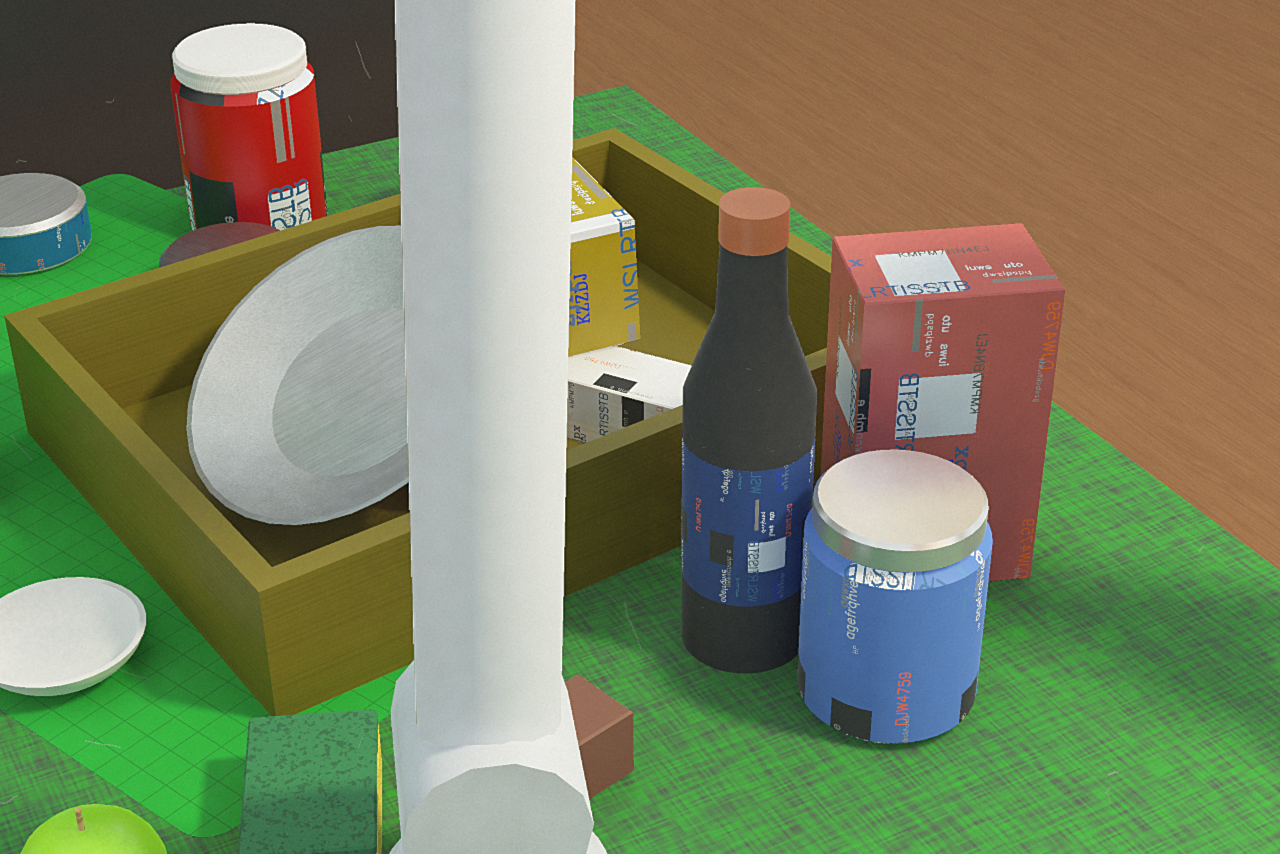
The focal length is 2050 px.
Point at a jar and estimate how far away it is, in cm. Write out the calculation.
Pixel: (893, 596)
Endpoints: (888, 743), (901, 450)
Size in pixels = sqrt((901 - 888)**2 + (743 - 450)**2) = 293 px
Actual size ~ 13.0 cm
Depth = focal length * actual size / size in pixels = 2050 * 13.0 / 293 = 91.0 cm
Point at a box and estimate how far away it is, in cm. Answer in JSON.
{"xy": [948, 363], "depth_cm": 94.4}
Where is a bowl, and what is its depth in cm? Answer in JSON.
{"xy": [66, 634], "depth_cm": 98.2}
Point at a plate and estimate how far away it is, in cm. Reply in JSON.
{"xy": [308, 386], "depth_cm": 108.7}
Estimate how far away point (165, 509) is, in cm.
96.8
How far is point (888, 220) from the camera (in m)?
2.663
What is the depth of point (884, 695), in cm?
89.7
